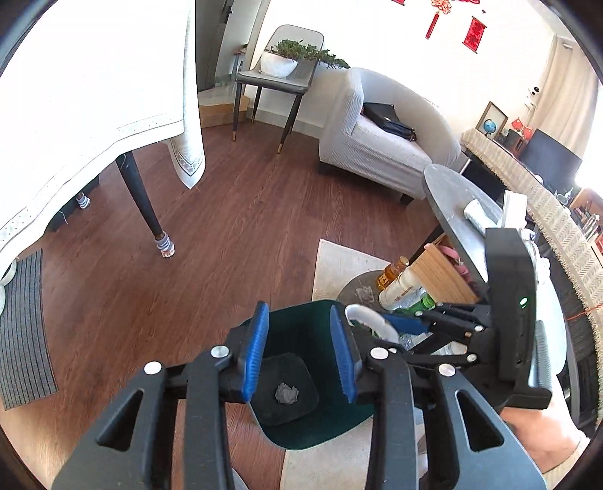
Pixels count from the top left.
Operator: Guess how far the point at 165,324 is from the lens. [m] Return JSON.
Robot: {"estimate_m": 0.535}
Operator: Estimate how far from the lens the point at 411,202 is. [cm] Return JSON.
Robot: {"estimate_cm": 140.7}
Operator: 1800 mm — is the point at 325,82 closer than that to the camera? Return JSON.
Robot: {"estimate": true}
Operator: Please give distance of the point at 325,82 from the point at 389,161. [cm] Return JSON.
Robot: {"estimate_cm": 78.4}
